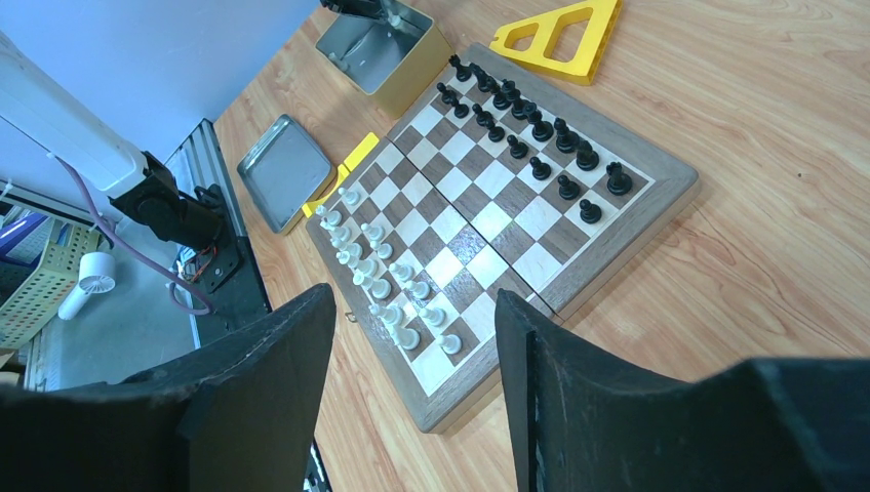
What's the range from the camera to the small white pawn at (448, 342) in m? 0.356 m
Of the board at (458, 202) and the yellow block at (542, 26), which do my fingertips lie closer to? the board
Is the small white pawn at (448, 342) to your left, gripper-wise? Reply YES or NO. NO
